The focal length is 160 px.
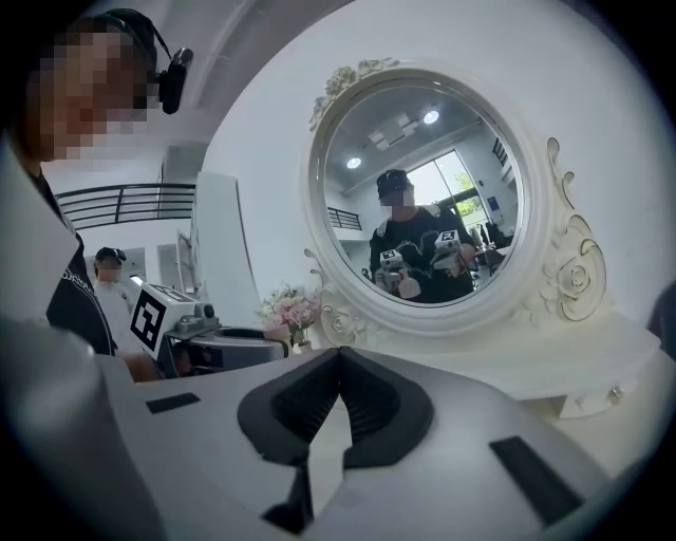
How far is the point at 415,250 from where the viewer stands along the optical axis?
322 millimetres

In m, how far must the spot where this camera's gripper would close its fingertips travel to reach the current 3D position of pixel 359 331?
0.31

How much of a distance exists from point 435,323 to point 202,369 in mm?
359

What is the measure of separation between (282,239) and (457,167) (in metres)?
0.59

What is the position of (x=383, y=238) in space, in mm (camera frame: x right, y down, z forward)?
(106, -73, 363)

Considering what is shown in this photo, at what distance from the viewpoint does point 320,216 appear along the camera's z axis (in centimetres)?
44.5

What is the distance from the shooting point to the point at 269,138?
0.61 metres

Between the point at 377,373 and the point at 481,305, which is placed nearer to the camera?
the point at 377,373

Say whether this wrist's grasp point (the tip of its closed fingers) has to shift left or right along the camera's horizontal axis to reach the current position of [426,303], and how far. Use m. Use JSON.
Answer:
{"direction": "right", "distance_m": 0.193}

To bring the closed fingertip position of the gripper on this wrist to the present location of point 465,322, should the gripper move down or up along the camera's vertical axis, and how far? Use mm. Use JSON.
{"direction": "down", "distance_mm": 42}

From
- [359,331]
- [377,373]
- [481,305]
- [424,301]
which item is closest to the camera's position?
[377,373]

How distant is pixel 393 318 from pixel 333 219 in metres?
0.30

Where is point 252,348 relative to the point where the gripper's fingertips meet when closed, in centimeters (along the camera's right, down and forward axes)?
(-7.9, 2.6, 3.4)

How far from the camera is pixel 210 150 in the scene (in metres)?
1.63

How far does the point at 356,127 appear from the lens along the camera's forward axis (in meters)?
0.35

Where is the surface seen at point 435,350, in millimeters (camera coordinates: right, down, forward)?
(200, 166, 279)

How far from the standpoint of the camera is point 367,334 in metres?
0.38

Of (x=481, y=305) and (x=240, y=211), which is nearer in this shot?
(x=481, y=305)

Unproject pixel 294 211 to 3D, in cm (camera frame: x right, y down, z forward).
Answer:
(-15.9, -20.7, 54.4)

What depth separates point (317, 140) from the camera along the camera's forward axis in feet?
1.27

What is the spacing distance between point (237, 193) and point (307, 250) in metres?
0.84

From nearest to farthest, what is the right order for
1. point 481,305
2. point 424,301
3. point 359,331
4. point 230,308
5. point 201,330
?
point 201,330 < point 481,305 < point 424,301 < point 359,331 < point 230,308

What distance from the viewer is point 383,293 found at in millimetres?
369

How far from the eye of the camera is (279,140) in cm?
56.3

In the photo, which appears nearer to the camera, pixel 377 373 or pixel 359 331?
pixel 377 373

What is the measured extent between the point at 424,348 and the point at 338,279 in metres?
0.25

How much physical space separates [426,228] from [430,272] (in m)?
0.09
